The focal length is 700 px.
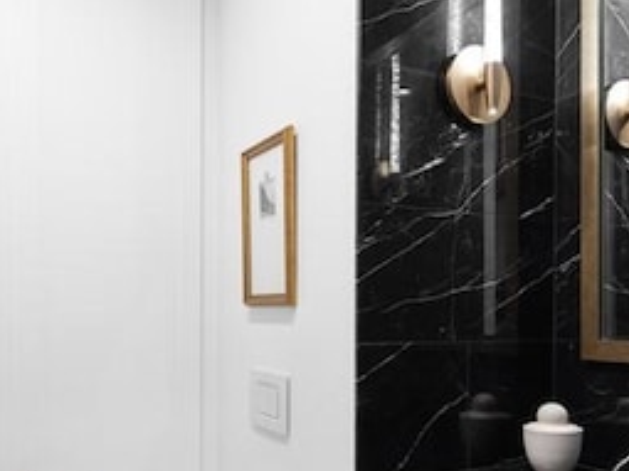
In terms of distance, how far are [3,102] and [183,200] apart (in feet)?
1.91

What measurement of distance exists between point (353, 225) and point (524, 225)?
0.51 meters

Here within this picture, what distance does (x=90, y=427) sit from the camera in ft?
6.76

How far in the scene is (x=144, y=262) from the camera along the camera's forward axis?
2.19 m

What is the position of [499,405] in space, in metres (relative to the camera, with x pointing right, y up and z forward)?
(0.46, -0.43, 1.72)

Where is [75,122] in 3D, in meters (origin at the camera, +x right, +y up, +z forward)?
(-0.72, 0.33, 2.15)

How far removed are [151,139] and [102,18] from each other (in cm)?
38

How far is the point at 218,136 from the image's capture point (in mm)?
2337

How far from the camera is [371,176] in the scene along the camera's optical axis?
159cm

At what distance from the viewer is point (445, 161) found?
1.69 meters

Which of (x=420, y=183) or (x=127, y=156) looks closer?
(x=420, y=183)

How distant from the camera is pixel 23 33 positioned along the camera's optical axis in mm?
2110

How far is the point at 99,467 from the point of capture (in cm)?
205

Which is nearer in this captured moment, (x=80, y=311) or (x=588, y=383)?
(x=588, y=383)

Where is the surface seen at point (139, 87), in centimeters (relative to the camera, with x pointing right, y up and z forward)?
(-55, 44, 225)

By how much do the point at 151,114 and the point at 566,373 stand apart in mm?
1445

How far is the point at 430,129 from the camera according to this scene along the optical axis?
1.68 metres

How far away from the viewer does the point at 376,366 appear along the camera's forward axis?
154 centimetres

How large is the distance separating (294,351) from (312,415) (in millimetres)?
181

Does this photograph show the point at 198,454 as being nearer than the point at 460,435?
No

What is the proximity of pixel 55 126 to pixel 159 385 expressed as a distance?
33.0 inches
